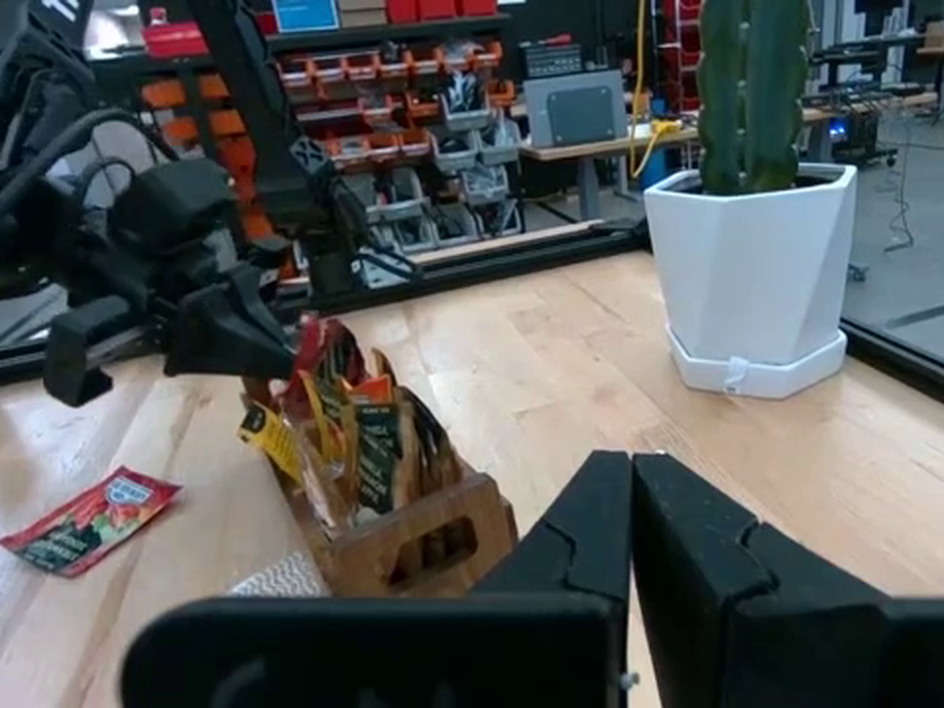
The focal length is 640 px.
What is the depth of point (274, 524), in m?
0.374
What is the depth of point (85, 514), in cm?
39.6
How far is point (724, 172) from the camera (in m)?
0.421
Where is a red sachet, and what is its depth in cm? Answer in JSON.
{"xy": [83, 530], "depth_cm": 38.2}
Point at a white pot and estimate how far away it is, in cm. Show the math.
Pixel: (752, 252)
Endpoints: (661, 280), (844, 280)
Size in pixels = 844 - 661 = 183 px
Real size ≈ 12.3 cm
Distance = focal length · real size / size in pixels = 640 · 12.3 / 183 = 43.0 cm
